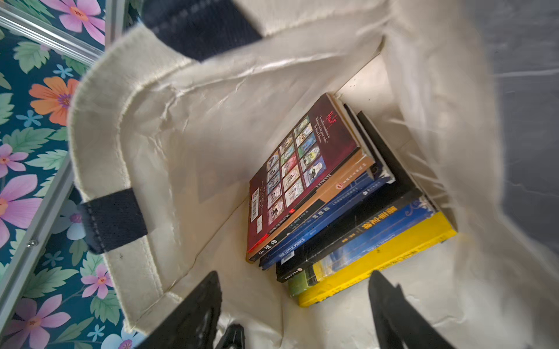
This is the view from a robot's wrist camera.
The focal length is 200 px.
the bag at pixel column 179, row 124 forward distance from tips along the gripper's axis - 10.8 centimetres.
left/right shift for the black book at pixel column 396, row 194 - 10.6 centimetres right.
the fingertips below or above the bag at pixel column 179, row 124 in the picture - Below.
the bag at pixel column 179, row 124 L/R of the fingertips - Left.
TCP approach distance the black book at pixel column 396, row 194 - 10.0 centimetres.
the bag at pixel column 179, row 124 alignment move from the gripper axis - 9.6 centimetres left, 4.5 centimetres up.
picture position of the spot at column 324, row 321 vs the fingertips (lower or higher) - Lower.
